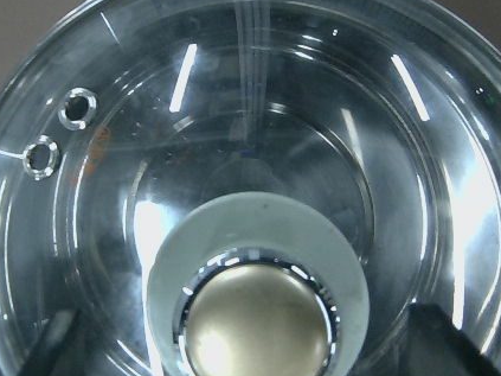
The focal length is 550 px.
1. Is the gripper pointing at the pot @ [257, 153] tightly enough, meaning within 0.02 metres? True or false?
false
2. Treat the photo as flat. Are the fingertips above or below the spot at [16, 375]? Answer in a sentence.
In the photo, the fingertips are above the spot at [16, 375].
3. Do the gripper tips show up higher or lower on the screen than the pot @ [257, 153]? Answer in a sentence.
The gripper tips are lower in the picture.
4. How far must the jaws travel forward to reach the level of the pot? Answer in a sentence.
It's 0.130 metres.
